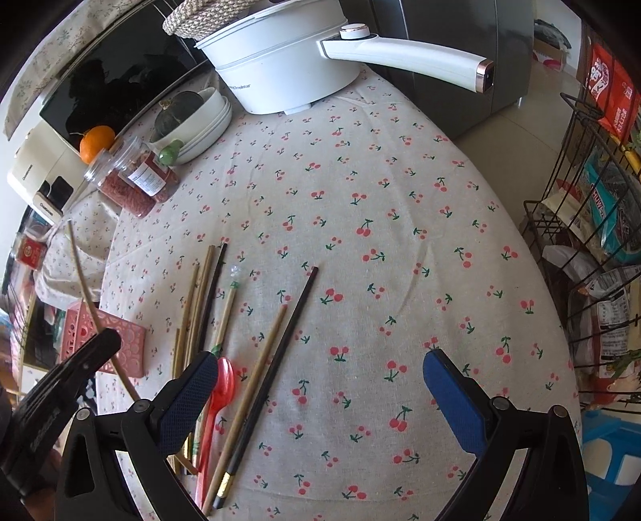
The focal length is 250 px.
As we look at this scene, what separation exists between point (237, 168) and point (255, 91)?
12.4 cm

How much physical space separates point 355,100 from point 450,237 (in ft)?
0.841

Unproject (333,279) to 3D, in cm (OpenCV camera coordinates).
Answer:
(0.9, -0.2, 19.8)

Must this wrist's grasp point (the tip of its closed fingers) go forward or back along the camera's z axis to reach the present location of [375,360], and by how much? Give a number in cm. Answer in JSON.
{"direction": "forward", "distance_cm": 3.6}

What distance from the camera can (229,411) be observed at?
7.14 inches

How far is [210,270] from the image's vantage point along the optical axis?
244 millimetres

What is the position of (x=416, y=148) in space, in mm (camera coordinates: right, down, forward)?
(100, -142, 223)

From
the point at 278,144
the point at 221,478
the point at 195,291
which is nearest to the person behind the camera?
the point at 221,478

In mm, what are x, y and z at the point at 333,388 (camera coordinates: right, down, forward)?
(8, 76, 166)

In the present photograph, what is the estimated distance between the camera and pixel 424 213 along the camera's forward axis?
0.194m

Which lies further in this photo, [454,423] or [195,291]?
[195,291]

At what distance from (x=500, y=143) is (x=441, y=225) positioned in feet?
2.229

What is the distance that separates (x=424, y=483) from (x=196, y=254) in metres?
0.312

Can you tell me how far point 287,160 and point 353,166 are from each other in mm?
87

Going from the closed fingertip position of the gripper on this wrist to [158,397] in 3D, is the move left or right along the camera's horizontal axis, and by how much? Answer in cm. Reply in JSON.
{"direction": "left", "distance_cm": 6.0}

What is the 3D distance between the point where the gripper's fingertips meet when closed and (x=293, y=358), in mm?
63

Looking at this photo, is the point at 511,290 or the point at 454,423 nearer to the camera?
the point at 454,423

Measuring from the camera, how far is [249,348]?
0.198 m

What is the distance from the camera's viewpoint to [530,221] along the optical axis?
251 mm

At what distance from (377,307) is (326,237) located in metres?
0.079

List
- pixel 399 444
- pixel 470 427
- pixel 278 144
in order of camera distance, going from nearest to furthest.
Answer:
pixel 470 427
pixel 399 444
pixel 278 144

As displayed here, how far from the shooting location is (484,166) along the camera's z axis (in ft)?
1.687

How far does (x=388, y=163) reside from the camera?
0.741ft

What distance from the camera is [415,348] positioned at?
15.9 centimetres

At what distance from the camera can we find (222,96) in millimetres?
315

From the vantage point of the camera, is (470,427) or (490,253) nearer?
(470,427)

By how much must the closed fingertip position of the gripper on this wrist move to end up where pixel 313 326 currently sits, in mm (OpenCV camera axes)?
(-8, -3, 60)
